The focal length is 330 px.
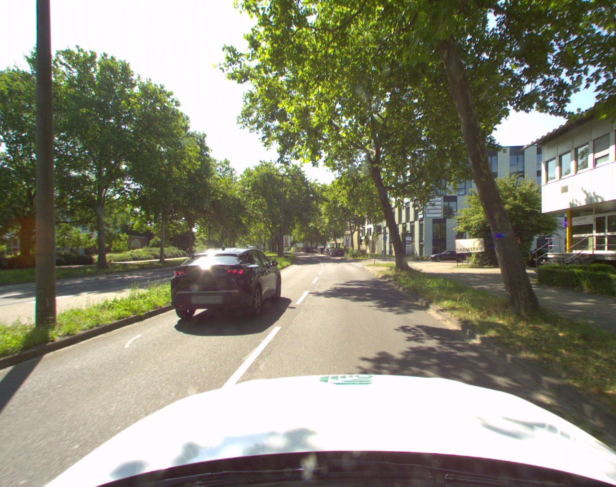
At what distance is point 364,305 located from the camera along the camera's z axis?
8961 millimetres

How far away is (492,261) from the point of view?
27950 millimetres

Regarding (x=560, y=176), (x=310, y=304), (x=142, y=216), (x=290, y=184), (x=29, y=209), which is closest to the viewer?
(x=310, y=304)

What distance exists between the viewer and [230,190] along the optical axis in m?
51.9

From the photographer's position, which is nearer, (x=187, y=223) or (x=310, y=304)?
(x=310, y=304)

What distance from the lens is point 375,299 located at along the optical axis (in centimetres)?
1011

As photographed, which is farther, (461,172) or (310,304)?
(461,172)

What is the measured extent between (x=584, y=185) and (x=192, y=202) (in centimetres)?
3670

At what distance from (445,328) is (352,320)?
1977 millimetres

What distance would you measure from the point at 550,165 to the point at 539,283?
38.7 feet

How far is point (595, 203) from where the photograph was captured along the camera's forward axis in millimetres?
16774

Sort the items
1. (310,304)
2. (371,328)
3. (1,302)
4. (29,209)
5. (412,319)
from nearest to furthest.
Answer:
(371,328), (412,319), (310,304), (1,302), (29,209)

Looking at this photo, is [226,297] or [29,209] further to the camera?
[29,209]

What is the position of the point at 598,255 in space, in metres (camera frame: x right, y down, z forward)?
(14.67, 0.59, 15.36)

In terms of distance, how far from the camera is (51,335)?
6134 millimetres

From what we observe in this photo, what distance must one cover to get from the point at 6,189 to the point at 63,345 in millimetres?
26882

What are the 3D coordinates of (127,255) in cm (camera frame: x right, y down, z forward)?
(-2624, 175, 5239)

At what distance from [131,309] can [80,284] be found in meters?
14.1

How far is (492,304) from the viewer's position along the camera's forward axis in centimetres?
786

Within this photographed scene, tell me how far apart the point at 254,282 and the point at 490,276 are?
1523 cm

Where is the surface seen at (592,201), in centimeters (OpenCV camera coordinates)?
(1547, -223, 1665)

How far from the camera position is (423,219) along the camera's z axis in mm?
55415

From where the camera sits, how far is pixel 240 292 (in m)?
6.96
